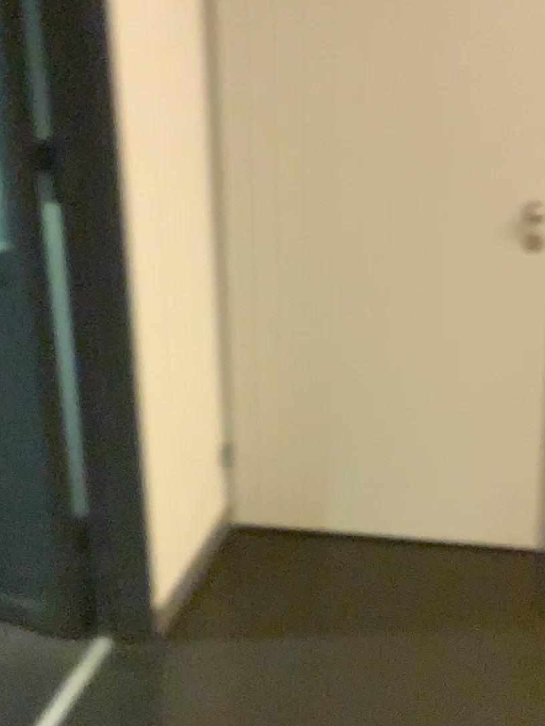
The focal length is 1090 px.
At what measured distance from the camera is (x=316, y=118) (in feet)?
9.68

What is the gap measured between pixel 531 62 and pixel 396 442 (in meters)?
1.12

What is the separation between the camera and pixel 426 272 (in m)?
3.03

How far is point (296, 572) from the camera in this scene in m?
3.13

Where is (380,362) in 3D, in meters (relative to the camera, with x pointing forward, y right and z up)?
(3.14, 0.31, 0.00)

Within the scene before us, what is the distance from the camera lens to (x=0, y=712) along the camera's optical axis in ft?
8.27

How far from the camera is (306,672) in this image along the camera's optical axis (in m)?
2.65

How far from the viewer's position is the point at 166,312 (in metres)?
2.98

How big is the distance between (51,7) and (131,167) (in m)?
0.53

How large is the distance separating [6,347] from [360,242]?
104cm

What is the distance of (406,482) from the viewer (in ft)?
10.6

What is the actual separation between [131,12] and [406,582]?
1695 mm

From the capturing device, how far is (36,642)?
2786mm

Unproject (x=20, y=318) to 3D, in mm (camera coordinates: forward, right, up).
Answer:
(2518, -586, 106)

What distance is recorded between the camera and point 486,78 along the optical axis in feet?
9.30

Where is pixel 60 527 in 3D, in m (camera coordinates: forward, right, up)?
(2.69, -0.53, -0.41)
